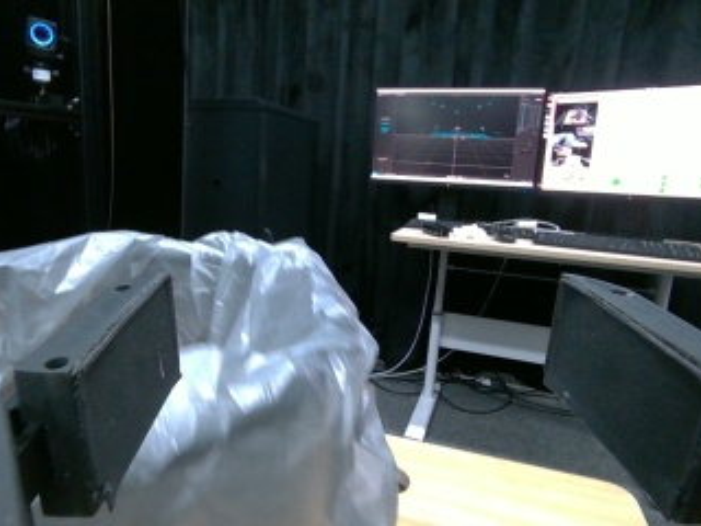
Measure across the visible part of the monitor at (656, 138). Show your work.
Physical size ≈ 32.8 cm
Edges: (654, 195), (659, 87)
Apparent size = sqrt((659 - 654)^2 + (195 - 87)^2) = 108 px
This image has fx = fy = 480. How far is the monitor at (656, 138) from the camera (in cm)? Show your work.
Depth = focal length * physical size / apparent size = 480 * 32.8 / 108 = 145.8 cm
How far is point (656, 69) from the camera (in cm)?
168.4
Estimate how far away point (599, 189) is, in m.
1.581
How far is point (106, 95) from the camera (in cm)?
143.8
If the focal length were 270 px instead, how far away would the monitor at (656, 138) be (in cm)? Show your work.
Depth = focal length * physical size / apparent size = 270 * 32.8 / 108 = 82.0 cm
